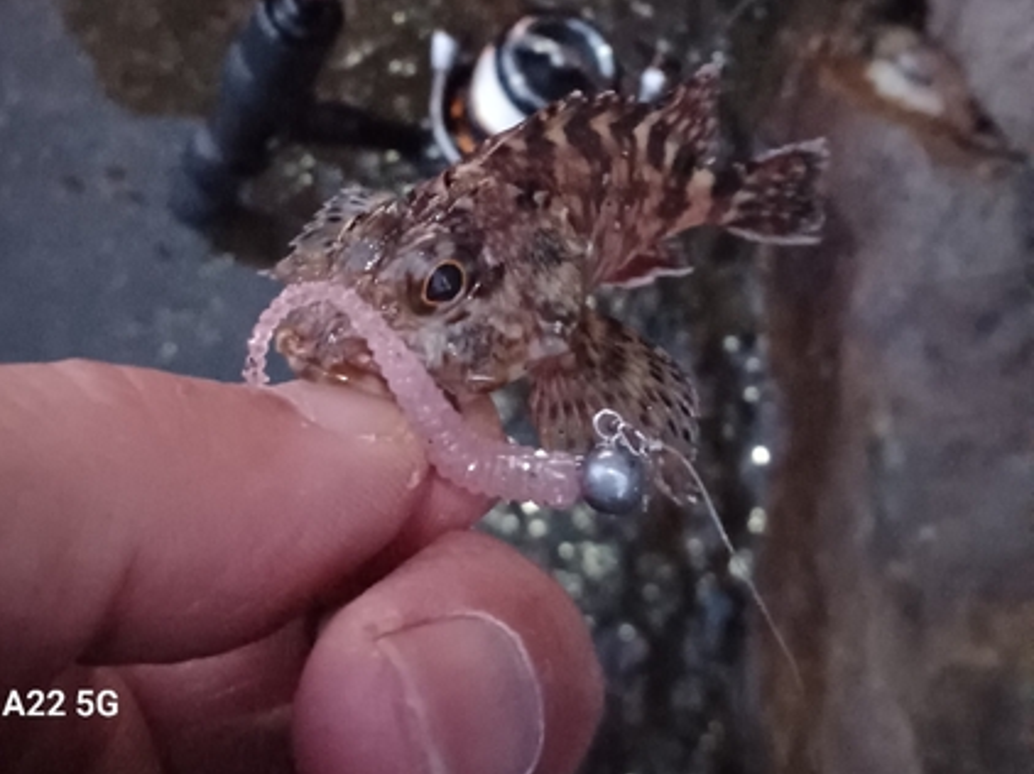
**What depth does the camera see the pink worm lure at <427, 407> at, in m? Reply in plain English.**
The depth is 0.14 m.

